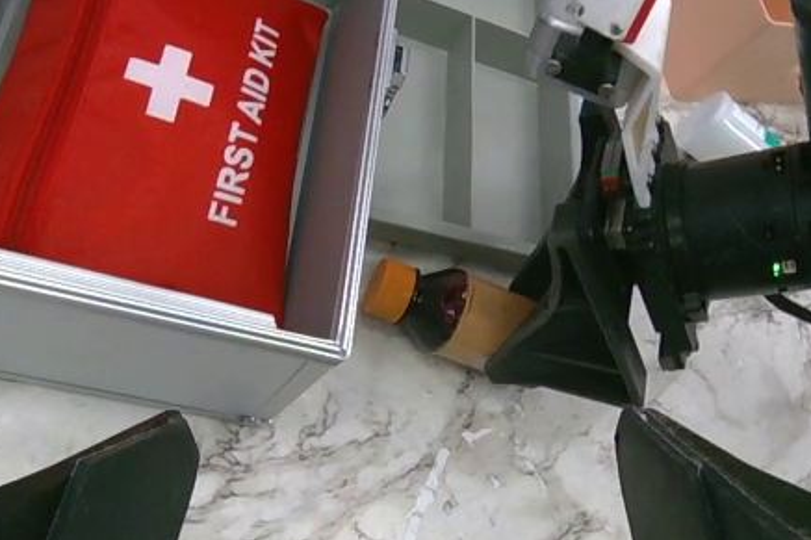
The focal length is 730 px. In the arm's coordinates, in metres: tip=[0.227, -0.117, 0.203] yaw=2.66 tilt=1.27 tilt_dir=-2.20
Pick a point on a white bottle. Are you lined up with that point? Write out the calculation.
White bottle: at (719, 128)
Going straight down, the gripper lands at: (230, 521)
Gap right in the picture ≈ 0.290 m
Gap up in the picture ≈ 0.262 m
Picture right, in the arm's axes = (cos(yaw), sin(yaw)) = (cos(2.66), sin(2.66)) = (-0.886, 0.463)
Picture up, in the arm's axes = (-sin(yaw), cos(yaw)) = (-0.463, -0.886)
Move = gap right × picture right + gap up × picture up = 0.290 × (-0.886, 0.463) + 0.262 × (-0.463, -0.886) = (-0.378, -0.098) m
Target = tip + move = (0.227, -0.117) + (-0.378, -0.098) = (-0.151, -0.215) m
Distance to move = √((-0.378)² + (-0.098)²) = 0.390 m
Lined up (within 0.02 m)? 0.390 ≥ 0.02, so no
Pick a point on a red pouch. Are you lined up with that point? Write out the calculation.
Red pouch: at (138, 149)
Going straight down, the gripper lands at: (230, 521)
Gap right in the picture ≈ -0.059 m
Gap up in the picture ≈ 0.147 m
Picture right, in the arm's axes = (cos(yaw), sin(yaw)) = (cos(2.66), sin(2.66)) = (-0.886, 0.463)
Picture up, in the arm's axes = (-sin(yaw), cos(yaw)) = (-0.463, -0.886)
Move = gap right × picture right + gap up × picture up = -0.059 × (-0.886, 0.463) + 0.147 × (-0.463, -0.886) = (-0.016, -0.158) m
Target = tip + move = (0.227, -0.117) + (-0.016, -0.158) = (0.211, -0.275) m
Distance to move = √((-0.016)² + (-0.158)²) = 0.159 m
Lined up (within 0.02 m)? 0.159 ≥ 0.02, so no
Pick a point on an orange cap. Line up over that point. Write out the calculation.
Orange cap: at (392, 282)
Going straight down, the gripper lands at: (230, 521)
Gap right in the picture ≈ 0.062 m
Gap up in the picture ≈ 0.111 m
Picture right, in the arm's axes = (cos(yaw), sin(yaw)) = (cos(2.66), sin(2.66)) = (-0.886, 0.463)
Picture up, in the arm's axes = (-sin(yaw), cos(yaw)) = (-0.463, -0.886)
Move = gap right × picture right + gap up × picture up = 0.062 × (-0.886, 0.463) + 0.111 × (-0.463, -0.886) = (-0.106, -0.070) m
Target = tip + move = (0.227, -0.117) + (-0.106, -0.070) = (0.121, -0.187) m
Distance to move = √((-0.106)² + (-0.070)²) = 0.127 m
Already lined up (within 0.02 m)? 0.127 ≥ 0.02, so no
